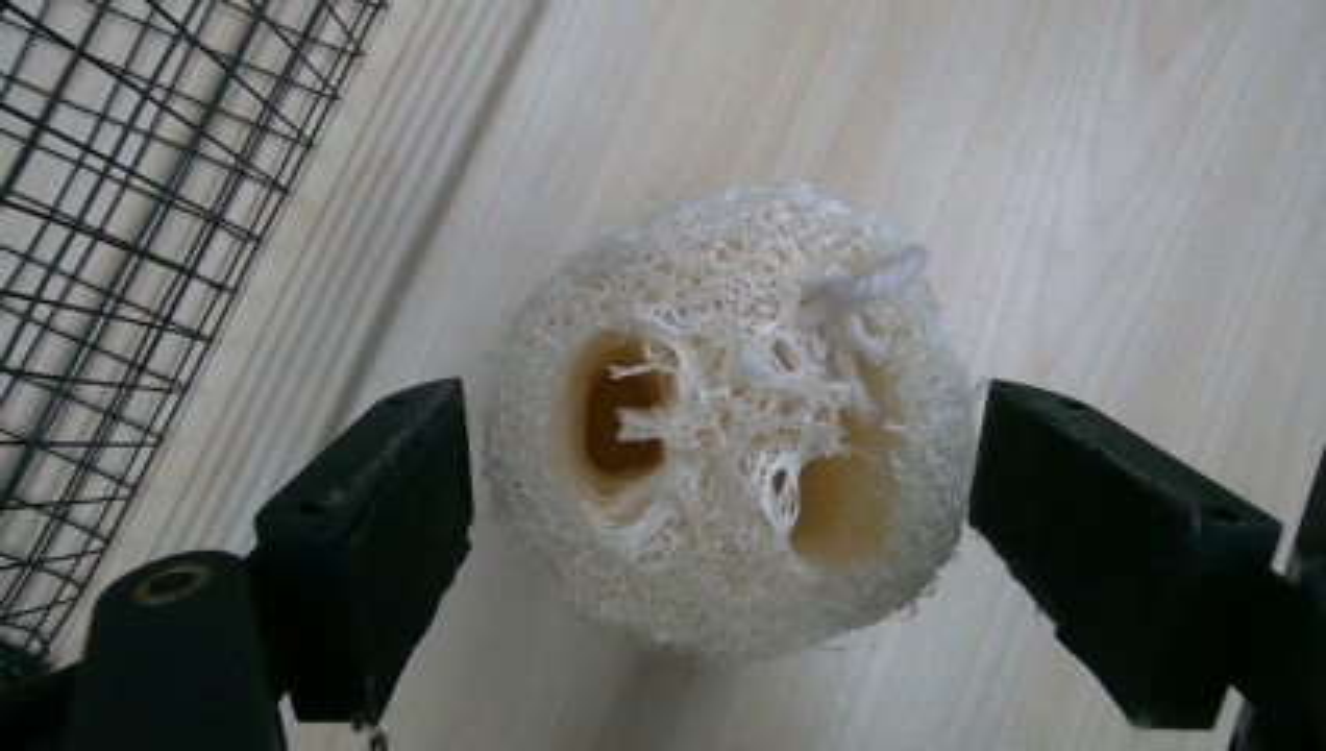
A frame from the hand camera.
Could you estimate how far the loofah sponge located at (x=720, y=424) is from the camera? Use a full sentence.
The loofah sponge located at (x=720, y=424) sits 3.3 inches from the camera.
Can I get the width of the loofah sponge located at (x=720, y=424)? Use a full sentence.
From the image, the width of the loofah sponge located at (x=720, y=424) is estimated at 2.4 inches.
